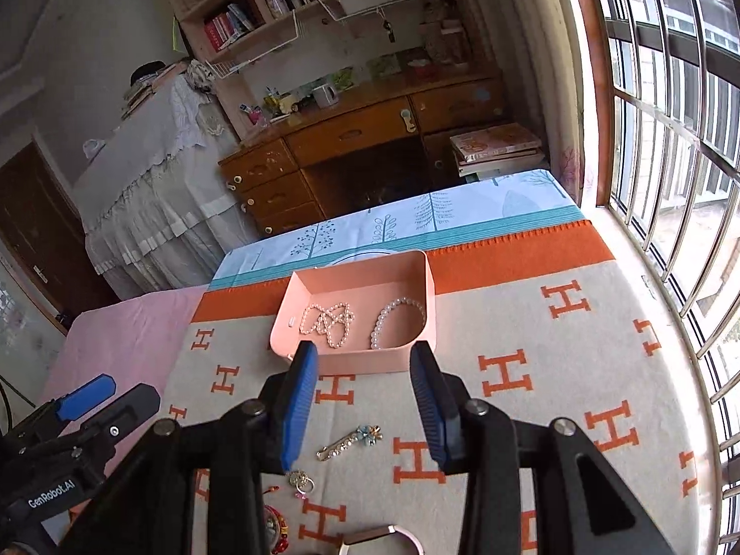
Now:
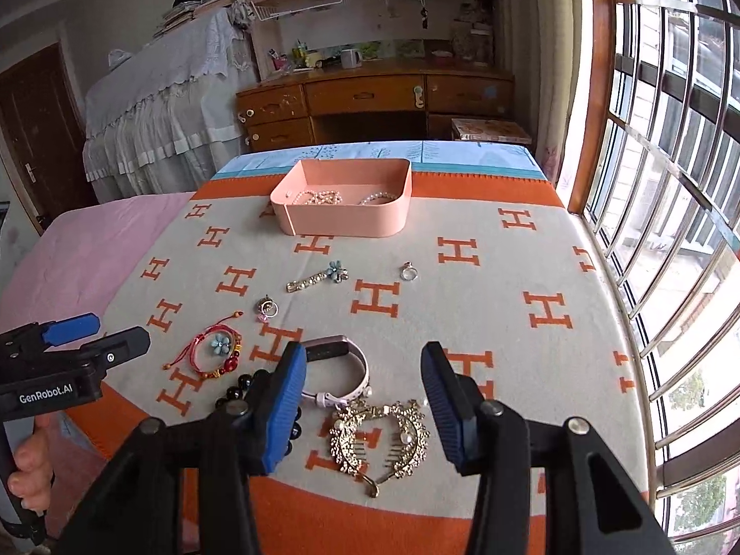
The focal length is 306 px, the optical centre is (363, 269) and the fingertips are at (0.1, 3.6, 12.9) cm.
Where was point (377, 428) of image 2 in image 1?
out of view
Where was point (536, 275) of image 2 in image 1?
[597, 382]
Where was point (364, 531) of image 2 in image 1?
out of view
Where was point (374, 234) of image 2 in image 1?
[401, 368]
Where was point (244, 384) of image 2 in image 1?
out of view
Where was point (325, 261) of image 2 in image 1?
[352, 414]
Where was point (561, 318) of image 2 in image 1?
[627, 435]
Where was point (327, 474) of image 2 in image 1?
out of view
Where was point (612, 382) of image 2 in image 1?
[676, 490]
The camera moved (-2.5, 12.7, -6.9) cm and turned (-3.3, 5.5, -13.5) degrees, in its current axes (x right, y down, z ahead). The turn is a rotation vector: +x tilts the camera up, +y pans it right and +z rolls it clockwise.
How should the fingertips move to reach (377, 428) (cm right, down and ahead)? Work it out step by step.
In image 1: out of view, so can't triangulate
Depth ≈ 21.0 cm
Right of the camera ≈ 1.1 cm
Down from the camera ≈ 12.1 cm
Offset = (right, down, depth) - fingertips = (1.1, 12.1, 21.0) - (0.1, 3.6, 12.9) = (1.0, 8.5, 8.1) cm
Between the fingers? no
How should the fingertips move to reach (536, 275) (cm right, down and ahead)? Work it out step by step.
In image 1: (597, 382)
Lens distortion: too large to triangulate
Depth ≈ 29.3 cm
Right of the camera ≈ 18.7 cm
Down from the camera ≈ 0.7 cm
Offset = (right, down, depth) - fingertips = (18.7, 0.7, 29.3) - (0.1, 3.6, 12.9) = (18.6, -2.9, 16.4) cm
Between the fingers? no
